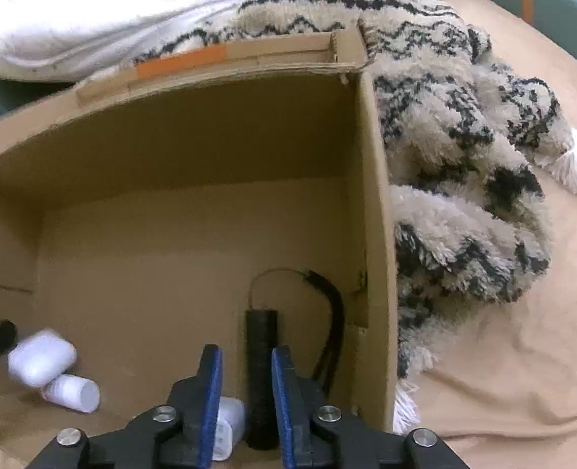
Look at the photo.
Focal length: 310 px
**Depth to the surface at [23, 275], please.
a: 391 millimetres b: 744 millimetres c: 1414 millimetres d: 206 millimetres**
d

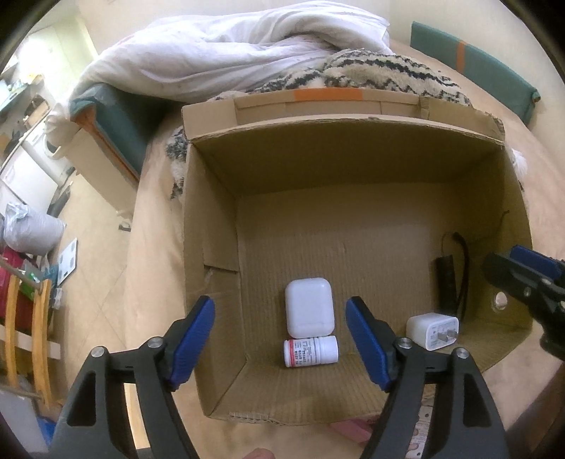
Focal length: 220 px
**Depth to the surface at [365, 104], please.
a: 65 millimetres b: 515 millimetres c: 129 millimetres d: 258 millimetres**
d

